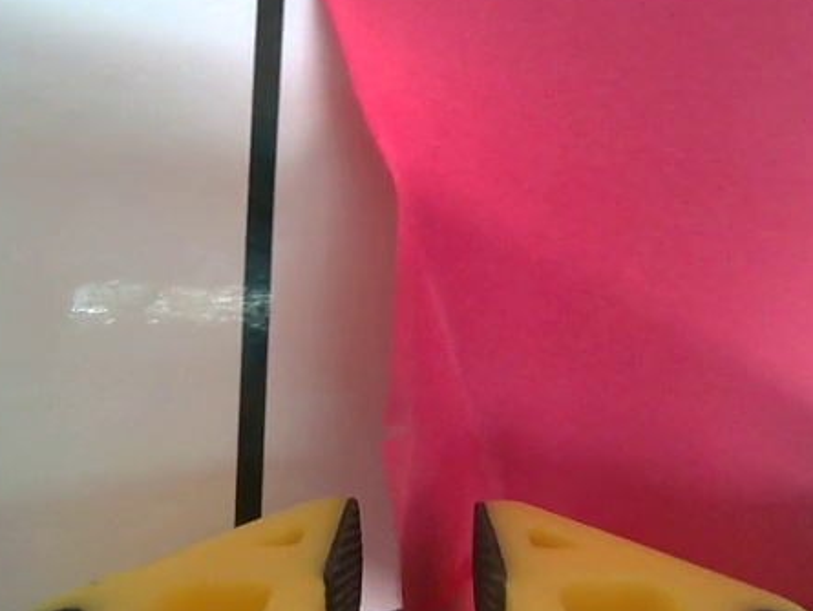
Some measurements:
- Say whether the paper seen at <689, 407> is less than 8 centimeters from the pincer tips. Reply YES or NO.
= YES
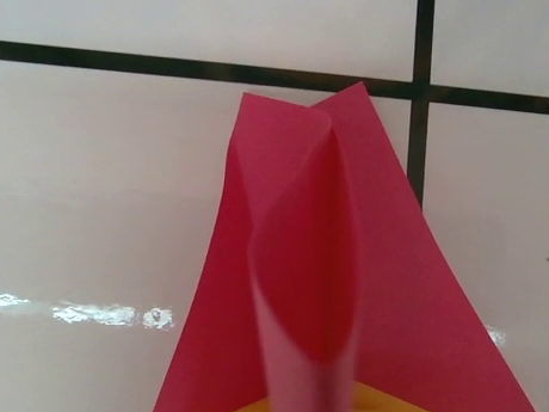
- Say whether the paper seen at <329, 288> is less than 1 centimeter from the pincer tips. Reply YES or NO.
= NO
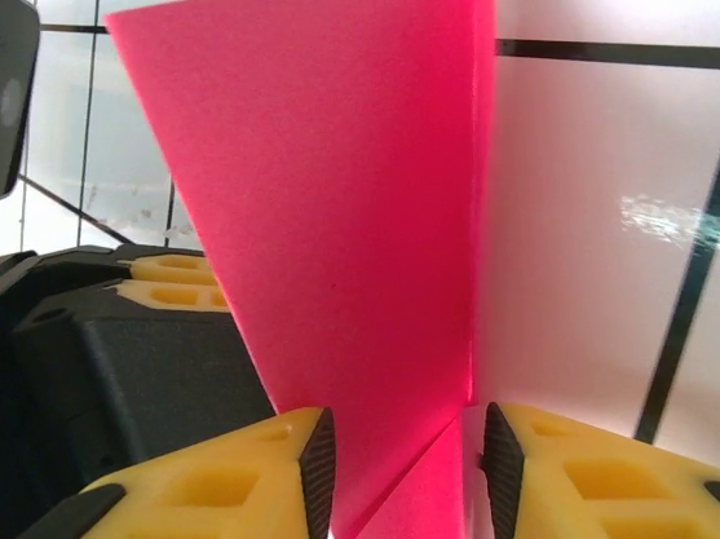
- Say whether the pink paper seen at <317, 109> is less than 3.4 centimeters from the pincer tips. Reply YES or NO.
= NO
